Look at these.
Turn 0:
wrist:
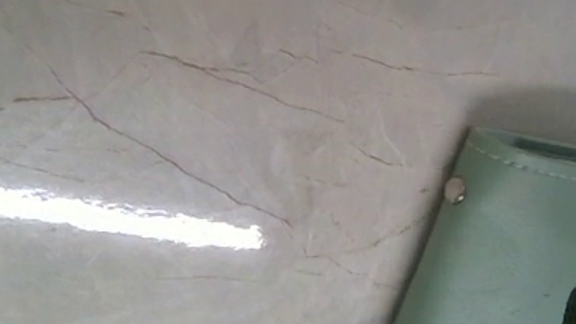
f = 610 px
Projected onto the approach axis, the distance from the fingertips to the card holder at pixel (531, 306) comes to 49 mm.
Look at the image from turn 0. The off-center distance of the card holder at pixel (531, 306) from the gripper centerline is 70 mm to the right.
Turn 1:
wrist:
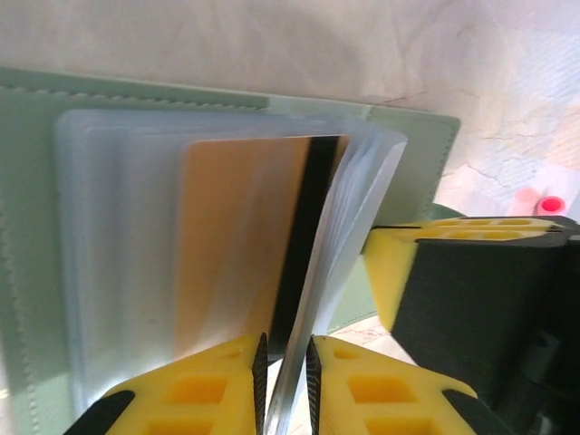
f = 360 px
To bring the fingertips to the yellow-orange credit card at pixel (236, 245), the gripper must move 15 mm to the left, 21 mm up and 21 mm forward.
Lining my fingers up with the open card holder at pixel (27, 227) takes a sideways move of 51 mm to the left.
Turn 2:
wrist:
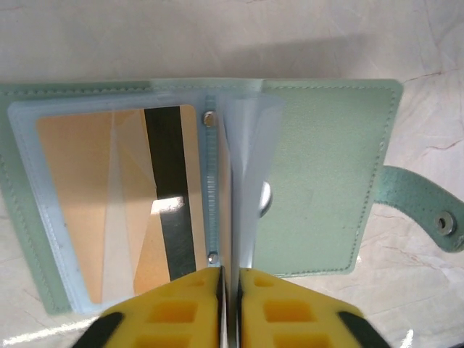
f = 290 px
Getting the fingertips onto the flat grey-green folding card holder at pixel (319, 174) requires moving 40 mm to the right, 17 mm up and 47 mm forward.
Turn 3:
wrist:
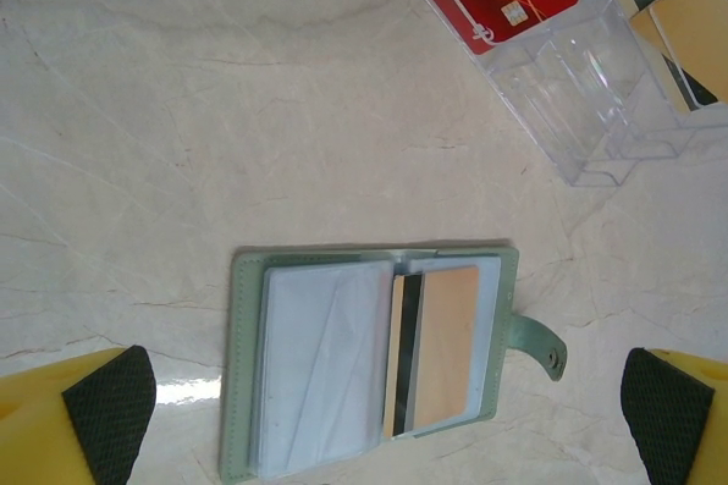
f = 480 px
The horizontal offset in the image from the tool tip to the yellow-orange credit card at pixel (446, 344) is 33 mm to the right.
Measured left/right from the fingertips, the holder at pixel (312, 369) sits 33 mm to the left.
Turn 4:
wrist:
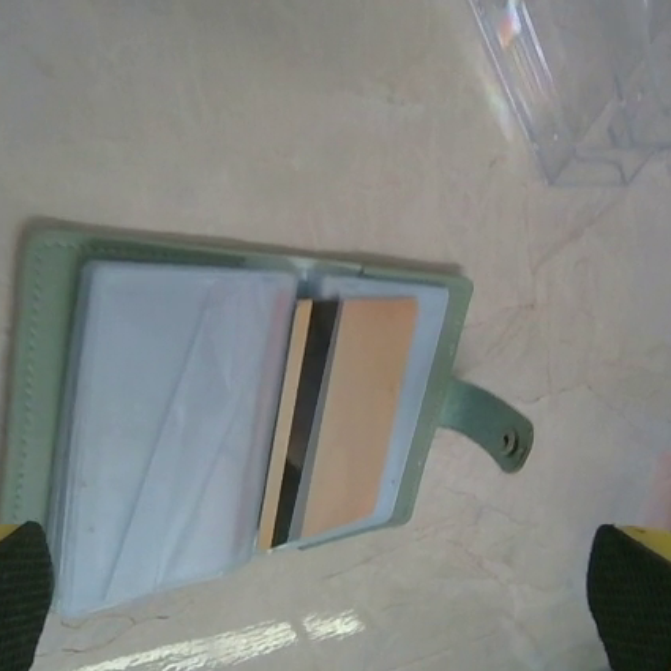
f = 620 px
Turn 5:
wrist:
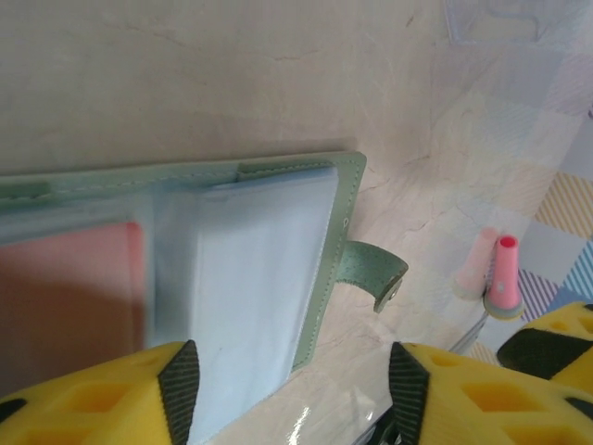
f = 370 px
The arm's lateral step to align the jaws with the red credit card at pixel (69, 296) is 47 mm to the left.
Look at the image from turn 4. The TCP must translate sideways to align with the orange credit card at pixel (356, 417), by 14 mm to the right.
